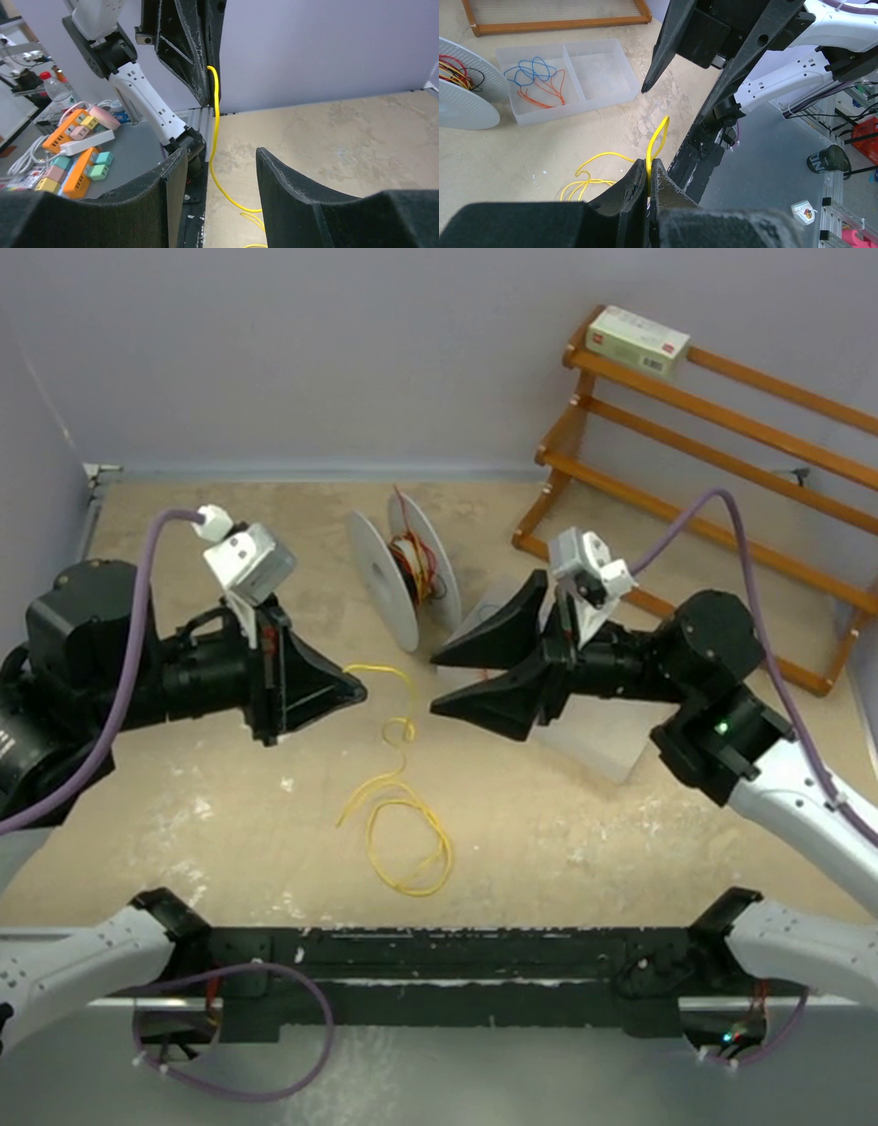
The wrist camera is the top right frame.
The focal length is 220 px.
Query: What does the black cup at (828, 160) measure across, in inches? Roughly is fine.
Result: 3 in
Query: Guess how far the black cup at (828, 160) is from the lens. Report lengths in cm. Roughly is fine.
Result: 69 cm
